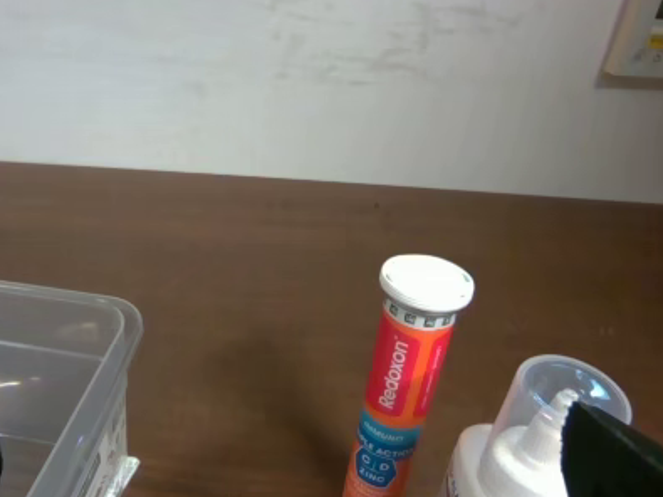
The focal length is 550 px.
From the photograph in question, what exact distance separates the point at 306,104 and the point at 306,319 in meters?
0.274

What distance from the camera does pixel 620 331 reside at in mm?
442

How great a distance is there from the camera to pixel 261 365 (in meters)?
0.355

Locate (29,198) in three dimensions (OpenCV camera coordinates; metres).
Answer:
(-0.303, -0.050, 0.511)

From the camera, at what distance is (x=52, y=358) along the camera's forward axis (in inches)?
9.57

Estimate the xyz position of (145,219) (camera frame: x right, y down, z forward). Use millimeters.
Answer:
(-179, -28, 505)

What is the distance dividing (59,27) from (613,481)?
0.598 meters

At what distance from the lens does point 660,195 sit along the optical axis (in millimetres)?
666

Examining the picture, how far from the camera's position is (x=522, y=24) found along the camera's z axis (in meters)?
0.555

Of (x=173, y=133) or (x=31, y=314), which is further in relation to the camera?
(x=173, y=133)

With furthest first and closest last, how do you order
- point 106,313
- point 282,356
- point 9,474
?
point 282,356 → point 106,313 → point 9,474

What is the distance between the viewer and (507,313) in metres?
0.444

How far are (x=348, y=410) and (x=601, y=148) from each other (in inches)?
18.06

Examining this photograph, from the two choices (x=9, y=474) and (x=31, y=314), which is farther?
(x=31, y=314)

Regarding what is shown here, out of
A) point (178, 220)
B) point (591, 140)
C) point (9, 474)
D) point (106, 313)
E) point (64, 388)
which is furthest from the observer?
point (591, 140)

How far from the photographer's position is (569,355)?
0.408 meters

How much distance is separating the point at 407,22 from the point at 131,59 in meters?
0.282

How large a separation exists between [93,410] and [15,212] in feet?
1.257

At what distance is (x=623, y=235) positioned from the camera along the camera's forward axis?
0.587m

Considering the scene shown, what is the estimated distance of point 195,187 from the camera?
0.576 m

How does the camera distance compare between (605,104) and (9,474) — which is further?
(605,104)

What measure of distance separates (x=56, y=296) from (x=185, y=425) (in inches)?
4.60

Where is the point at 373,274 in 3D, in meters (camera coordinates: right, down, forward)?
(0.034, 0.022, 0.469)
